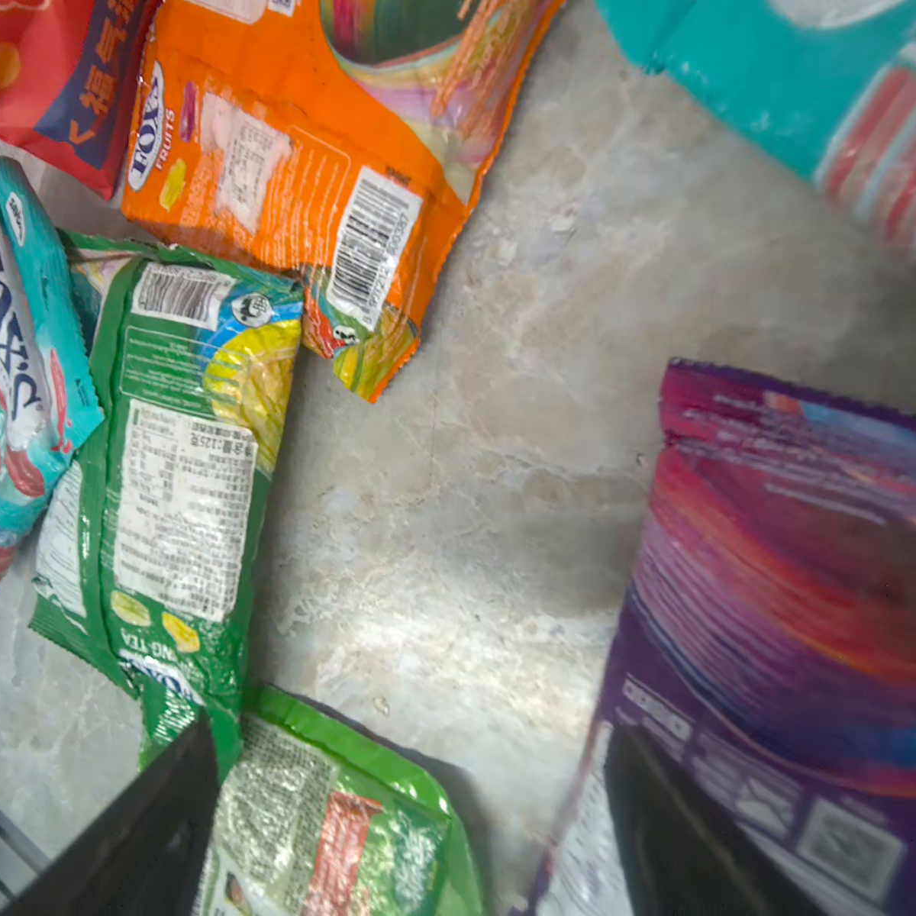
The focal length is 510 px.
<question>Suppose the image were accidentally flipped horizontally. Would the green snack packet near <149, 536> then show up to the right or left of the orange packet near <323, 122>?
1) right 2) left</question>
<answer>1) right</answer>
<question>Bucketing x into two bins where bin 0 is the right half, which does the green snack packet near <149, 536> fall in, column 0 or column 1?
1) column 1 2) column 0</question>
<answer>1) column 1</answer>
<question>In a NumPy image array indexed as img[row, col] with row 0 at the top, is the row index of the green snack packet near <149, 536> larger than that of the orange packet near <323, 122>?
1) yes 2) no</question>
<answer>1) yes</answer>
